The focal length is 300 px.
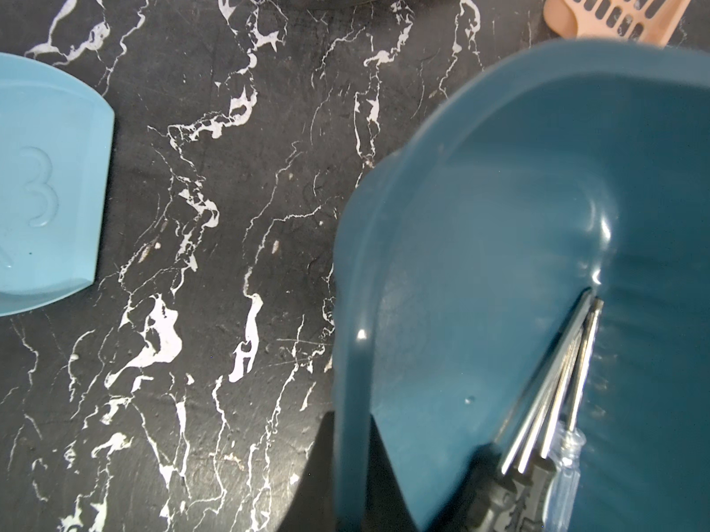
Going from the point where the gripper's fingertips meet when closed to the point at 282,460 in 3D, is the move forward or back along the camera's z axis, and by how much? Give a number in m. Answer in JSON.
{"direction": "forward", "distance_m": 0.090}

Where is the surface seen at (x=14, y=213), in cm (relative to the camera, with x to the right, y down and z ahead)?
(-21.1, -3.1, 18.2)

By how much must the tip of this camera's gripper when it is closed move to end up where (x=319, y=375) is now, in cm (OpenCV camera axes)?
(-2.3, 1.7, 9.6)

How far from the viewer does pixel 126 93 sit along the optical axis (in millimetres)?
198

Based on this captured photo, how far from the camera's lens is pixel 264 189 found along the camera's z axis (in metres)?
0.200

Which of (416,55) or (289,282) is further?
(416,55)

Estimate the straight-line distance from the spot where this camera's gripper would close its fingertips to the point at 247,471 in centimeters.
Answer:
12.9

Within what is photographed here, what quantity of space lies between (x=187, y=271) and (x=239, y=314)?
0.139 feet

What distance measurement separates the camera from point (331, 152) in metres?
0.206

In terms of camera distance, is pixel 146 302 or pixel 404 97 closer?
pixel 146 302

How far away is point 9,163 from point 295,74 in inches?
7.43

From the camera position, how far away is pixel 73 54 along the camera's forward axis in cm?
19.8

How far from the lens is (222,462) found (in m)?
0.183

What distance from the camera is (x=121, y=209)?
19.1cm

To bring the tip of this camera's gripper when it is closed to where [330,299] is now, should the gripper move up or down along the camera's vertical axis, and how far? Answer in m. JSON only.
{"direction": "up", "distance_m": 0.028}

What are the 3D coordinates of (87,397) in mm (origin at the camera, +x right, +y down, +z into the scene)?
(-161, 74, 180)

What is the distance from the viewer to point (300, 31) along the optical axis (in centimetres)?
21.3

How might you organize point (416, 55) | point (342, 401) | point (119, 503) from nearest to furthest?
1. point (342, 401)
2. point (119, 503)
3. point (416, 55)

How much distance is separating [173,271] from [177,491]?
0.407 feet

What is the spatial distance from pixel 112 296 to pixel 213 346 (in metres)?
0.070

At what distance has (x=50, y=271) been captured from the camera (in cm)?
18.2

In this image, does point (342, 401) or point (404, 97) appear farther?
point (404, 97)

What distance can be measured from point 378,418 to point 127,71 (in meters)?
0.260

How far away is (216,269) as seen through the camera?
0.193 meters

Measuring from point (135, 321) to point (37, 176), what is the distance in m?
0.106

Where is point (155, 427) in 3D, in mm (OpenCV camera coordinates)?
(-121, 92, 182)

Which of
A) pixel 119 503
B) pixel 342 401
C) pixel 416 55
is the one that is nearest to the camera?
pixel 342 401
